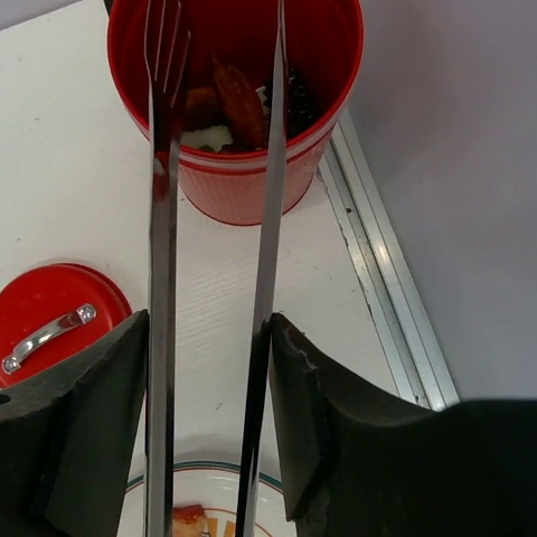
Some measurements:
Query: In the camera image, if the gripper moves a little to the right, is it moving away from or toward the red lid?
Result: away from
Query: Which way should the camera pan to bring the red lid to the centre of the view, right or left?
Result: left
